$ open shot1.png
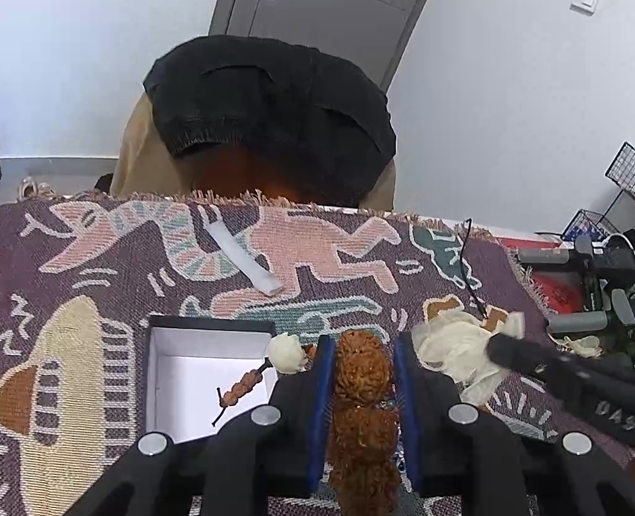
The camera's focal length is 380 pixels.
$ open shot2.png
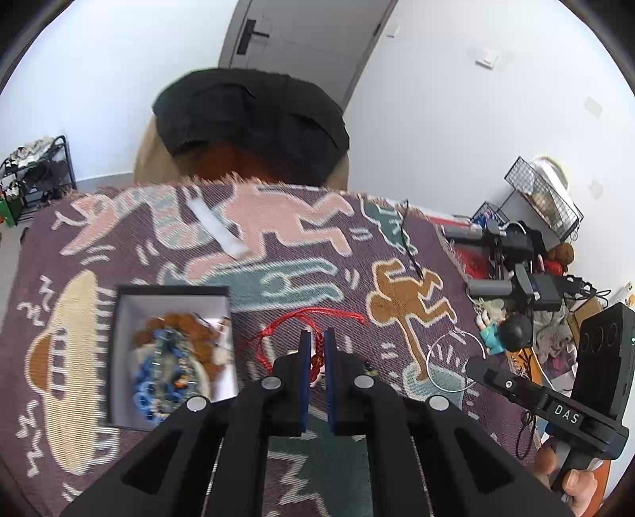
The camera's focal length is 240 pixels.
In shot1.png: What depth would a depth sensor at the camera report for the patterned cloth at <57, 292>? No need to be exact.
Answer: around 32 cm
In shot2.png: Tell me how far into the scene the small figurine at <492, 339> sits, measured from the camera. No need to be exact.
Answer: around 33 cm
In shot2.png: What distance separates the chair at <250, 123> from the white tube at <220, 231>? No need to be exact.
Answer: around 31 cm
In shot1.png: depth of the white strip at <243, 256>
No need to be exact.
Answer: around 43 cm
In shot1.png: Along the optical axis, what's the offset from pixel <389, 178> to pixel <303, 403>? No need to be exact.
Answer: around -64 cm
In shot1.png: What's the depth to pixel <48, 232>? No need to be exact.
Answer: around 36 cm
